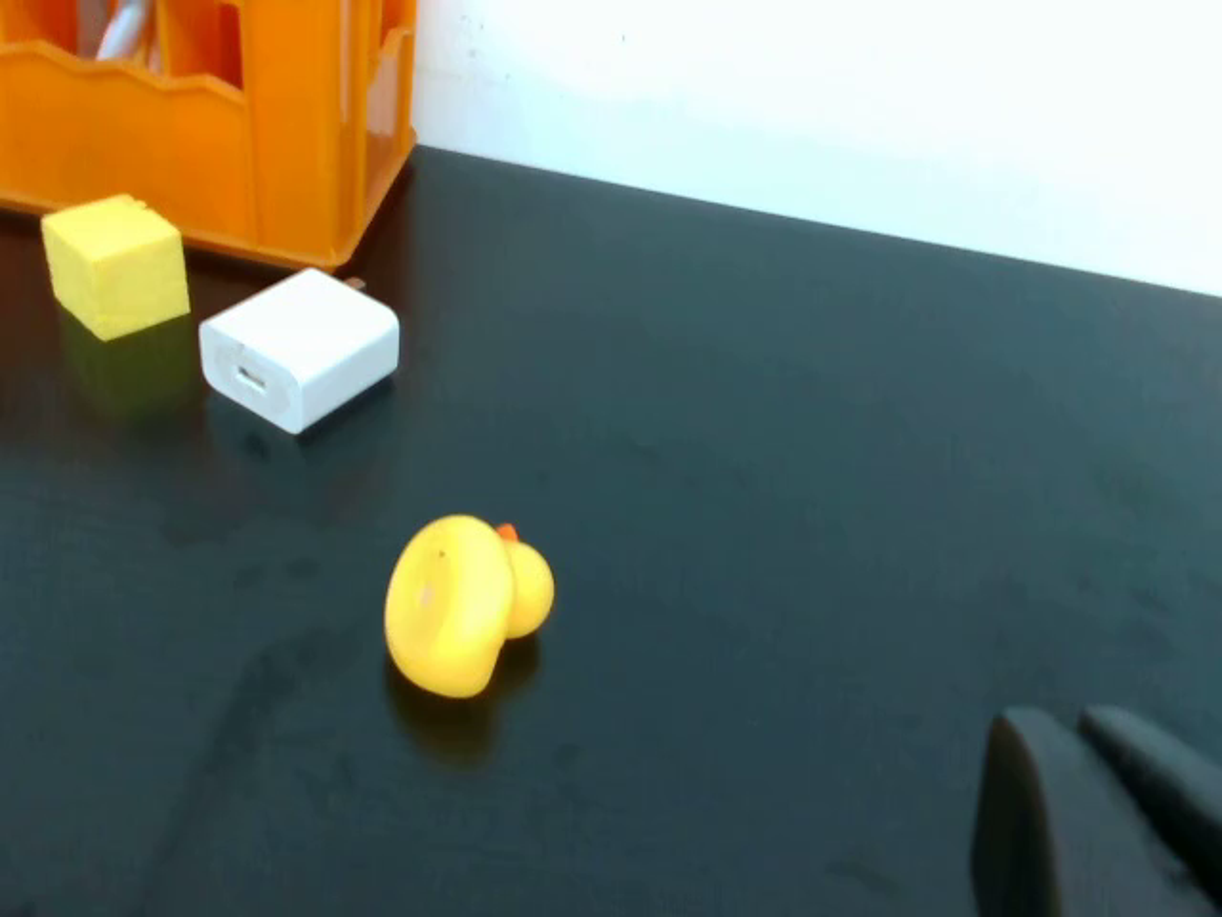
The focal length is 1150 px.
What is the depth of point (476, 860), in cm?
30.8
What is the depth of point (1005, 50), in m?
0.546
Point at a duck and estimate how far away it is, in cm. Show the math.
Position in the image: (468, 591)
Edge pixels: (397, 669), (519, 535)
Size in pixels = √((519 - 397)² + (669 - 535)²) = 181 px
Real size ≈ 5.6 cm
Depth = focal length · real size / size in pixels = 1150 · 5.6 / 181 = 35.6 cm
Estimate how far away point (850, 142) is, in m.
0.582
